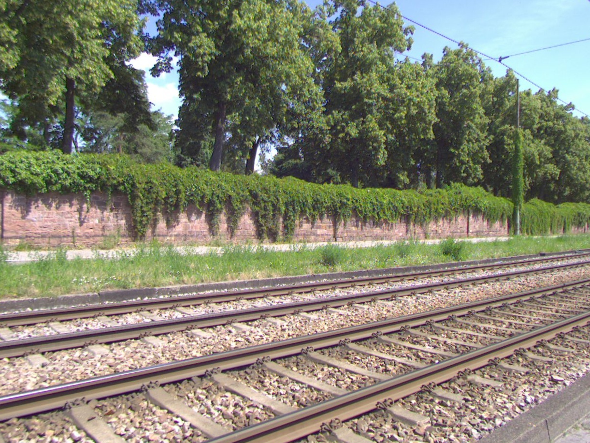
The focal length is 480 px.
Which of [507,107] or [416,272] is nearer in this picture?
[416,272]

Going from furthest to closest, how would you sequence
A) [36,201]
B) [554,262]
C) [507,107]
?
[507,107] > [554,262] > [36,201]

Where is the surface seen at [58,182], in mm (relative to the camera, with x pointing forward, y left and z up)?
(14021, 7170, 1134)

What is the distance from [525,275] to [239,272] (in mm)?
7898

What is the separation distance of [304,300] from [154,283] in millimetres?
2703

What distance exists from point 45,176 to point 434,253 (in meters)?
12.7

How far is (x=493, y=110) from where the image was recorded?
4939 centimetres

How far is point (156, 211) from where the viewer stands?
16538 millimetres

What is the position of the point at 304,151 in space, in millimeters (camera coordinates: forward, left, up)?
(35193, -613, 4908)

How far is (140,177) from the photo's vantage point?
15.7 metres

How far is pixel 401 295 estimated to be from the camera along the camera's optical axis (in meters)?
9.44

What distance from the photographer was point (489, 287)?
36.0 feet

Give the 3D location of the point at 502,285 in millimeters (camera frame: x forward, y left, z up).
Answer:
(11216, -4658, -1379)

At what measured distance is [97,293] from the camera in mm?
7544

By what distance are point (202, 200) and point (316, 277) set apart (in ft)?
27.5

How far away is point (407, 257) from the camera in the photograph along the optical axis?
1441cm

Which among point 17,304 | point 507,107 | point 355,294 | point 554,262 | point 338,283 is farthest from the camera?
point 507,107

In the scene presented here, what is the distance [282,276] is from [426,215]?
21.4 metres

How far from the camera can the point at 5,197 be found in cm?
1308

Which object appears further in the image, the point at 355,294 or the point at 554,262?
the point at 554,262

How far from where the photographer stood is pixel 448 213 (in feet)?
105

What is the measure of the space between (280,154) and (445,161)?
99.0 feet
